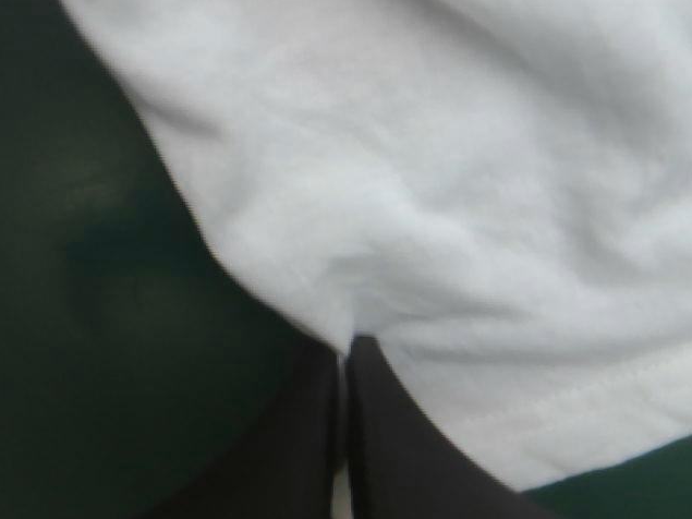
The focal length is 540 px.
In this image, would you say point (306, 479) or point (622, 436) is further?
point (622, 436)

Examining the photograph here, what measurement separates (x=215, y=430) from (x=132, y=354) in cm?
2.4

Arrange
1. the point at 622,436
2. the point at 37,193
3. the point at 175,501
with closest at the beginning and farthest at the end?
the point at 175,501 < the point at 37,193 < the point at 622,436

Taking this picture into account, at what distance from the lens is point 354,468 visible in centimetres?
10.2

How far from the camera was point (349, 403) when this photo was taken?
10.5 centimetres

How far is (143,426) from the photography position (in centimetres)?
10.7

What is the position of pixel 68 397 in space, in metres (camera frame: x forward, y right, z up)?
(0.103, -0.052, -0.026)

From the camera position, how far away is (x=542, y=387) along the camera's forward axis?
120 millimetres

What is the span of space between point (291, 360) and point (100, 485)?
47mm

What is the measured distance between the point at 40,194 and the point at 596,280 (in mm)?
107

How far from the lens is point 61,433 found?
0.348 feet

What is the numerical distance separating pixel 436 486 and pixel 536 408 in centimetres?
6.3

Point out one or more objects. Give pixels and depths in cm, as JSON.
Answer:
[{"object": "point", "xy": [346, 359], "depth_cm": 10.7}]

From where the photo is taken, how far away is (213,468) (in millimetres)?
71

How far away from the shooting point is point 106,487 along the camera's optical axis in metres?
0.112

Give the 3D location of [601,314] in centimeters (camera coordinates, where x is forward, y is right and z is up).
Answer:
(11.4, 5.3, -1.1)

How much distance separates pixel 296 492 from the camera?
0.065 meters

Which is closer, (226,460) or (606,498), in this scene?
(226,460)
